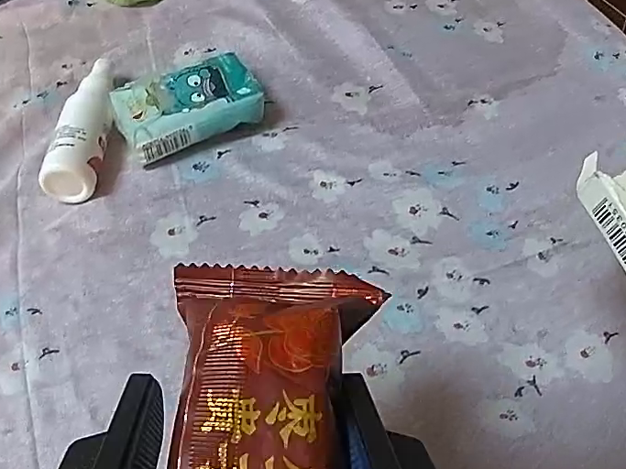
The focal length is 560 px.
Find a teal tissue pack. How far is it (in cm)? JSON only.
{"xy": [191, 102], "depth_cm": 29.1}
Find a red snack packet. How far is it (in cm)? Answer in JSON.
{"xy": [259, 431], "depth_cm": 9.2}
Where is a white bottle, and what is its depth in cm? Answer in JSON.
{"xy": [76, 134], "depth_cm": 27.4}
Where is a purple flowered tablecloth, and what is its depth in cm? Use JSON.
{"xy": [433, 74], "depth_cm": 31.1}
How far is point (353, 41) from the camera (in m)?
0.333
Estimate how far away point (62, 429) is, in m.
0.209
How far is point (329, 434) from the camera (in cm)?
9.4
